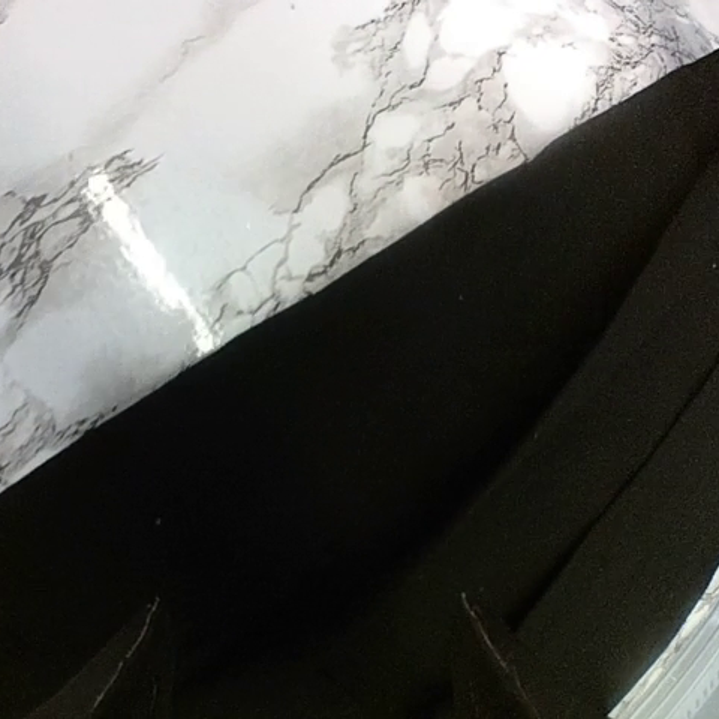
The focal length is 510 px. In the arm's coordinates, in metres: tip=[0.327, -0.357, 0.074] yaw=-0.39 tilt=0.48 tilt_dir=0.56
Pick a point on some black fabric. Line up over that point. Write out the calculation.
Black fabric: pixel (276, 486)
Spot straight below the gripper: (256, 534)
Gap right in the image ≈ 0.007 m
Gap up in the image ≈ 0.016 m
Image right, in the arm's axes = (cos(yaw), sin(yaw)) = (cos(-0.39), sin(-0.39)) = (0.925, -0.380)
Image up, in the arm's axes = (-sin(yaw), cos(yaw)) = (0.380, 0.925)
Move = gap right × image right + gap up × image up = 0.007 × (0.925, -0.380) + 0.016 × (0.380, 0.925) = (0.013, 0.012) m
Goal = tip + move = (0.327, -0.357) + (0.013, 0.012) = (0.340, -0.345) m
Distance to move = √(0.013² + 0.012²) = 0.018 m
Lined up before the move (within 0.02 m)? 0.018 < 0.02, so yes
